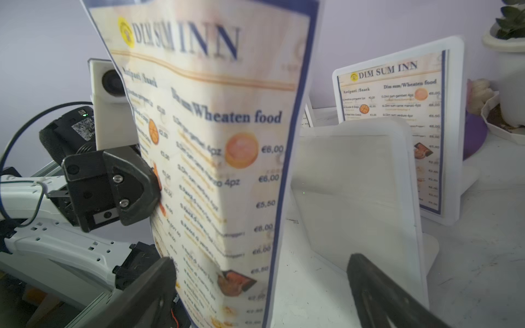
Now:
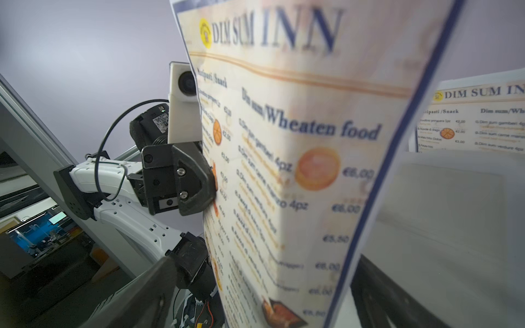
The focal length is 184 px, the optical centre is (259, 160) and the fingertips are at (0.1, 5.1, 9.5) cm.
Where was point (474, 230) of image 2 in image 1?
[376, 183]
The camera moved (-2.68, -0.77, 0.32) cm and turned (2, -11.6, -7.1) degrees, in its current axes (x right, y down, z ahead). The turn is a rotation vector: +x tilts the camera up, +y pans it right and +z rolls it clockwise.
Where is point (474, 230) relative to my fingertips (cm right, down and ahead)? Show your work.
Match in image 1: (376, 183)
Lens distortion: small
With the camera's turn undone = (376, 183) rotated by (-2, 11.6, 7.1) degrees = (433, 214)
Parallax in x = 433 - 474 = -41 px
Pixels from centre = 433 - 259 = 174 px
Depth = (focal length * move right - pixels from centre * move ahead) / parallax = (184 * (-2.68) - 174 * 0.32) / (-41) = (-493.12 - 55.68) / (-41) = -548.8 / (-41) = 13.4 cm
Right of the camera ≈ 15.7 cm
Down from the camera ≈ 4.8 cm
Offset = (right, down, depth) - fingertips = (15.7, 4.8, 13.4) - (0.1, 5.1, 9.5) = (15.6, -0.3, 3.9) cm
Between the fingers? no
